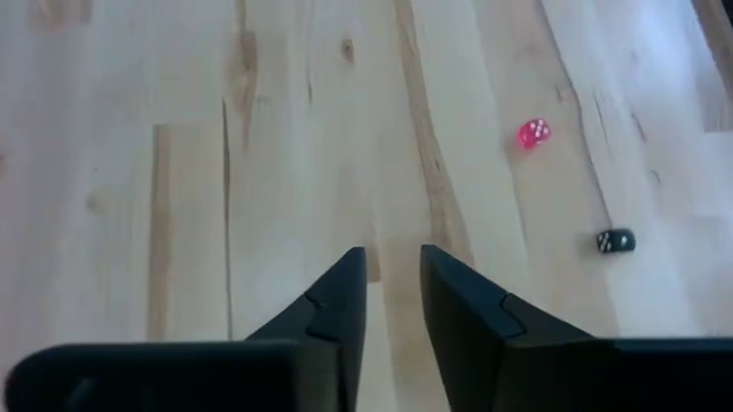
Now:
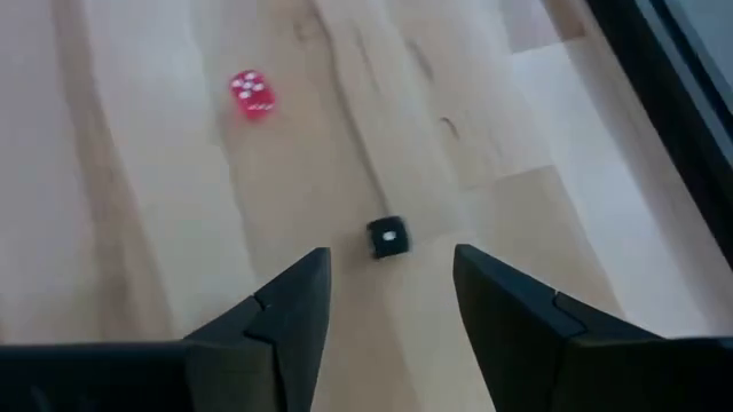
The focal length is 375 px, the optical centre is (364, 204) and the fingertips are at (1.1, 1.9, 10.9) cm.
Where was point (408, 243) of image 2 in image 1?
[635, 245]
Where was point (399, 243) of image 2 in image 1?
[630, 244]
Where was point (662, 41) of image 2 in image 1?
out of view
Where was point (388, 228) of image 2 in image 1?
[624, 234]
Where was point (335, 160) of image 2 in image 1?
[577, 185]
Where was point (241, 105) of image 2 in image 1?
[529, 140]
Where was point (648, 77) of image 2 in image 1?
out of view
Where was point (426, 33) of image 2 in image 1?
[644, 109]
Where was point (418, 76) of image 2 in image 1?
[637, 137]
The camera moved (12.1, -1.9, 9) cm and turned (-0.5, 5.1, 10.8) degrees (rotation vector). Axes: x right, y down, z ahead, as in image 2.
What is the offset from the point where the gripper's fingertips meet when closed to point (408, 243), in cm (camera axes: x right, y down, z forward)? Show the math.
Same point in image 1: (635, 245)
Lens distortion: small
Corrected for the turn = (635, 245) rotated by (0.5, -5.1, -10.8) degrees = (590, 194)
Disparity in x = 590 - 408 = 182 px
Pixels from centre = 590 - 364 = 226 px
Depth = (focal length × move right - pixels from centre × move ahead) / disparity = (375 × 12.1 - 226 × 9) / 182 = (4537.5 - 2034) / 182 = 2503.5 / 182 = 13.8 cm
Right of the camera = (x - centre x) × depth / focal length = (408 - 364) × 13.8 / 375 = 1.6 cm
Down from the camera = (y - centre y) × depth / focal length = (243 - 204) × 13.8 / 375 = 1.4 cm
From the fingertips = (right, down, depth) - fingertips = (1.6, 1.4, 13.8) - (1.1, 1.9, 10.9) = (0.5, -0.5, 2.9) cm
Between the fingers? no
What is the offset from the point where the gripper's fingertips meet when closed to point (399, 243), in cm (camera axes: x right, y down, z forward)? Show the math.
Same point in image 1: (630, 244)
Lens distortion: small
Corrected for the turn = (630, 244) rotated by (0.5, -5.1, -10.8) degrees = (585, 194)
Disparity in x = 585 - 399 = 186 px
Pixels from centre = 585 - 364 = 221 px
Depth = (focal length × move right - pixels from centre × move ahead) / disparity = (375 × 12.1 - 221 × 9) / 186 = (4537.5 - 1989) / 186 = 2548.5 / 186 = 13.7 cm
Right of the camera = (x - centre x) × depth / focal length = (399 - 364) × 13.7 / 375 = 1.3 cm
Down from the camera = (y - centre y) × depth / focal length = (243 - 204) × 13.7 / 375 = 1.4 cm
From the fingertips = (right, down, depth) - fingertips = (1.3, 1.4, 13.7) - (1.1, 1.9, 10.9) = (0.2, -0.5, 2.8) cm
Between the fingers? no
